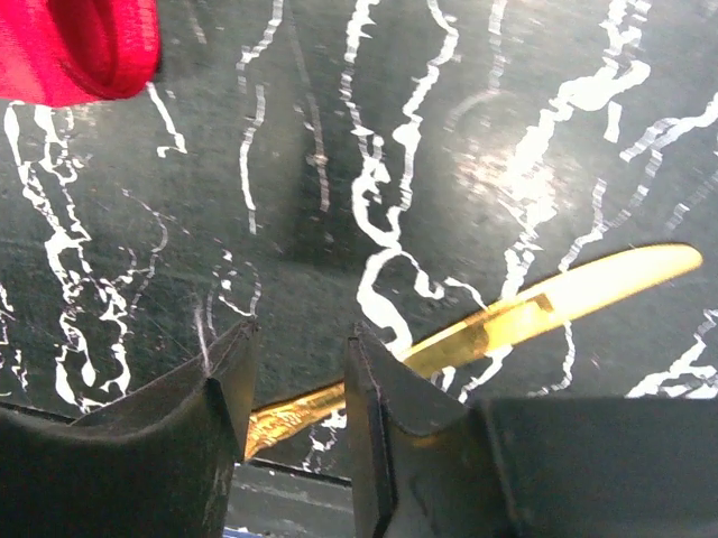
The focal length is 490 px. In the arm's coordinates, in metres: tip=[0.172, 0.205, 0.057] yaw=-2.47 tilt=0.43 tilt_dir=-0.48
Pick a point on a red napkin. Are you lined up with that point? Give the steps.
Red napkin: at (55, 53)
Where the gripper would land: (322, 263)
Gap right in the image: about -0.064 m
Gap up in the image: about 0.077 m
Image right, in the arm's axes = (cos(yaw), sin(yaw)) = (cos(-2.47), sin(-2.47)) = (-0.783, -0.622)
Image up, in the arm's axes = (-sin(yaw), cos(yaw)) = (0.622, -0.783)
Move = gap right * image right + gap up * image up = -0.064 * (-0.783, -0.622) + 0.077 * (0.622, -0.783) = (0.098, -0.020) m
Goal = tip + move = (0.172, 0.205) + (0.098, -0.020) = (0.270, 0.185) m
Length of the move = sqrt(0.098^2 + (-0.020)^2) = 0.100 m
Lined up (within 0.02 m)? 0.100 >= 0.02, so no
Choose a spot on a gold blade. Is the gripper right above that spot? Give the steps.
Gold blade: at (614, 277)
Where the gripper would land: (322, 263)
Gap right in the image: about 0.107 m
Gap up in the image: about 0.003 m
Image right, in the arm's axes = (cos(yaw), sin(yaw)) = (cos(-2.47), sin(-2.47)) = (-0.783, -0.622)
Image up, in the arm's axes = (-sin(yaw), cos(yaw)) = (0.622, -0.783)
Move = gap right * image right + gap up * image up = 0.107 * (-0.783, -0.622) + 0.003 * (0.622, -0.783) = (-0.082, -0.069) m
Goal = tip + move = (0.172, 0.205) + (-0.082, -0.069) = (0.090, 0.136) m
Length of the move = sqrt((-0.082)^2 + (-0.069)^2) = 0.107 m
Lined up (within 0.02 m)? 0.107 >= 0.02, so no
